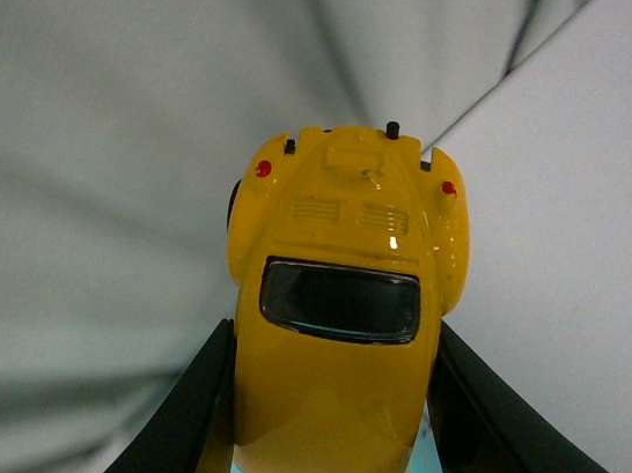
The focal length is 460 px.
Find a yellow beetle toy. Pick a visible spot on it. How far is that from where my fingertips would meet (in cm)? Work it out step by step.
Where the fingertips would meet: at (320, 322), depth ~ 10.2 cm
Yellow beetle toy: at (344, 312), depth ~ 7.7 cm
Forward = object depth - fingertip depth = 7.7 - 10.2 = -2.5 cm
Right of the fingertips ~ 0.2 cm
Down from the fingertips ~ -0.7 cm
Total distance = sqrt(forward**2 + right**2 + down**2) = sqrt((-2.5)**2 + 0.2**2 + (-0.7)**2) = 2.6 cm
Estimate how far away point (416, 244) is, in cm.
7.9
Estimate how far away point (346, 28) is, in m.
0.211
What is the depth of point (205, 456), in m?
0.069
